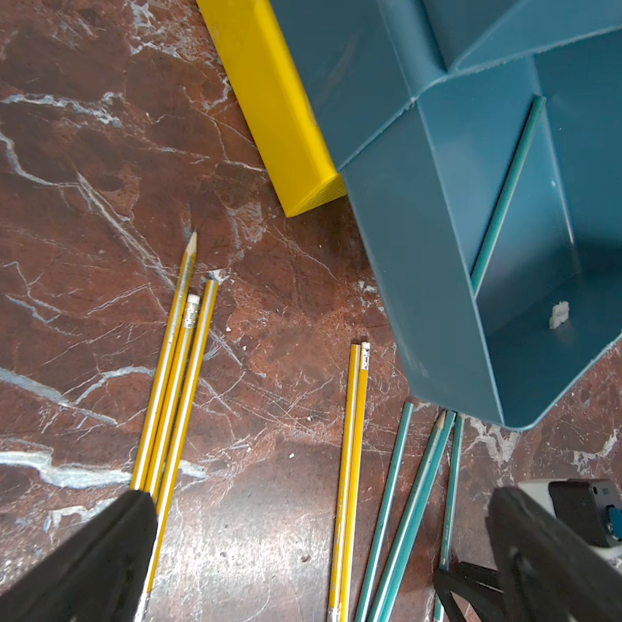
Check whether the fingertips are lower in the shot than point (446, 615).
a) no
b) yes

a

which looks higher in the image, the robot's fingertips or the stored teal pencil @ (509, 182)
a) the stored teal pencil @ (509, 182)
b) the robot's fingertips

a

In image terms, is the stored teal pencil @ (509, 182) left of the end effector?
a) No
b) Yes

a

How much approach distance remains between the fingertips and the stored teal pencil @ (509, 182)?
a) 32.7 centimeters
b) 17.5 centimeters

b

